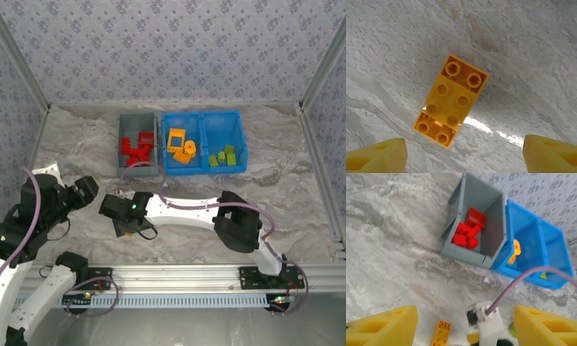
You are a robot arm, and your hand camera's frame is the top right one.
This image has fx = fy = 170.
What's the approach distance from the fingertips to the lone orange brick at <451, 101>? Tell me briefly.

The approach-axis offset between the TCP and the lone orange brick at <451, 101> is 1.3 inches.

